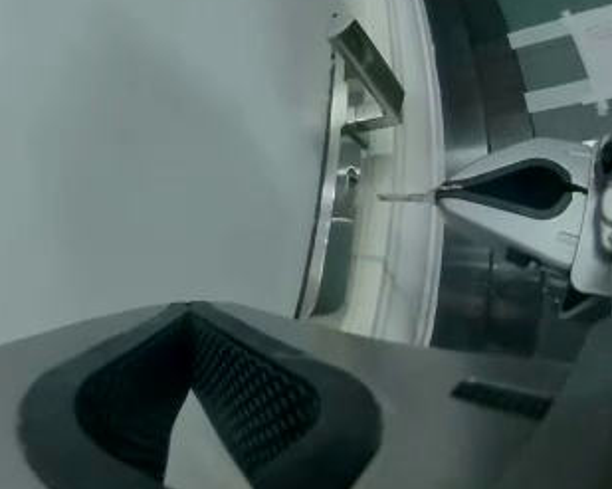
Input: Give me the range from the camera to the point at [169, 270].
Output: 16.0 centimeters or so.
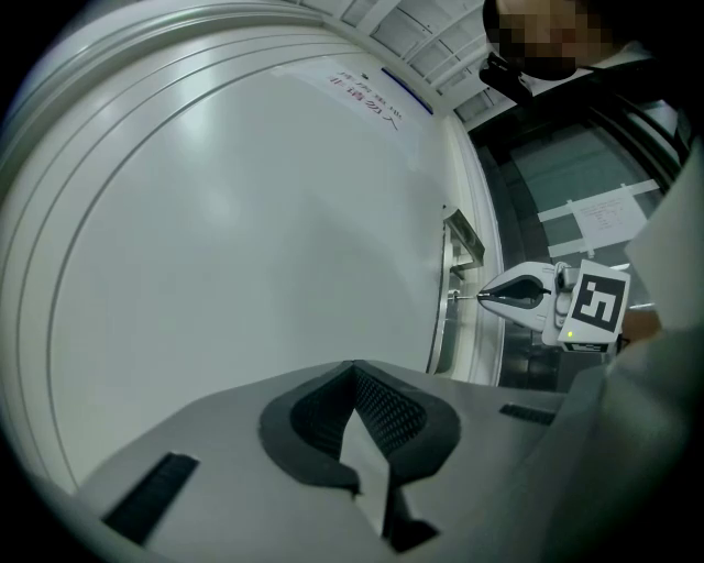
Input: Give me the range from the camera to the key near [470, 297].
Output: 27.7 centimeters or so.
